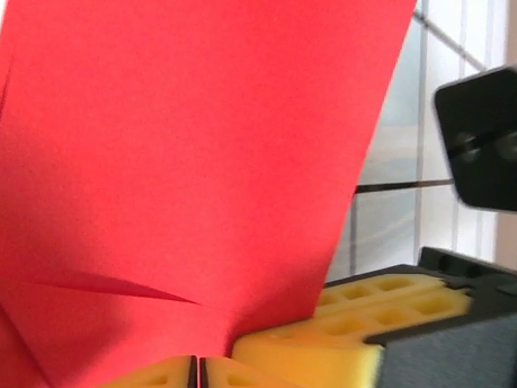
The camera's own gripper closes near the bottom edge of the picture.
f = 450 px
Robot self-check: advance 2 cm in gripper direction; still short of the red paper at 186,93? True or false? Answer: True
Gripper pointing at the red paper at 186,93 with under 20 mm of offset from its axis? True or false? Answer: False
